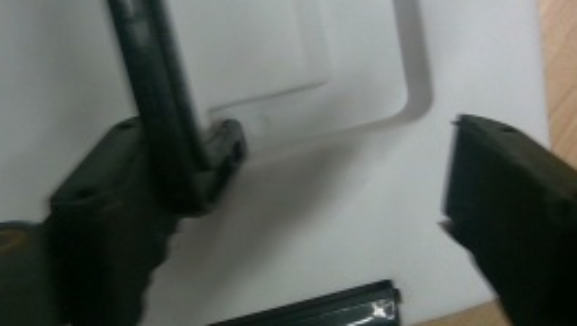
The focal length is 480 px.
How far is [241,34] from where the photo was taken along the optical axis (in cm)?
12.1

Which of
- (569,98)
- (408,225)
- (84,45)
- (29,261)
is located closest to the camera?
(29,261)

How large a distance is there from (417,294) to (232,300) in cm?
5.4

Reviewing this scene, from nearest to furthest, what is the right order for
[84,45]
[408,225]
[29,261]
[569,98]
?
[29,261] → [84,45] → [408,225] → [569,98]

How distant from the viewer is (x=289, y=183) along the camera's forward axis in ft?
0.432

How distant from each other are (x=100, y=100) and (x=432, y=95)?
3.46 inches

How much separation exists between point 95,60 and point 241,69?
1.46 inches

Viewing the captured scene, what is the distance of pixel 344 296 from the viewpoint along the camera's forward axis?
139mm

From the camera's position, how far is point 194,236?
0.133 meters

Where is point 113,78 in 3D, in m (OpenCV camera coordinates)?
(-0.045, -0.022, 0.120)

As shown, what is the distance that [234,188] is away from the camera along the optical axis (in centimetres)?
13.0

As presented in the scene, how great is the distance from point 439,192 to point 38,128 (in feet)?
0.359

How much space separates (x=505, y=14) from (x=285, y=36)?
0.058 metres

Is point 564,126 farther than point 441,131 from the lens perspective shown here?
Yes

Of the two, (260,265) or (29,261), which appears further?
(260,265)

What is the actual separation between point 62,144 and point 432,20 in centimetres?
10.2

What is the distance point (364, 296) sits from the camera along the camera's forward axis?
5.48 inches

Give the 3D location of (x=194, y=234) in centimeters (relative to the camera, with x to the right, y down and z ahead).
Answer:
(-2.6, 2.0, 13.3)

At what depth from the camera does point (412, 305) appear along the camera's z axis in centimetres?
14.4

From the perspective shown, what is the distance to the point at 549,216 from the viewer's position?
7.1 cm

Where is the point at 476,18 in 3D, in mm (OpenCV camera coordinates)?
(49, -38, 125)

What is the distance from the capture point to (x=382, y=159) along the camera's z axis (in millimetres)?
133

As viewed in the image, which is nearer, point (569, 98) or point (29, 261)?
point (29, 261)
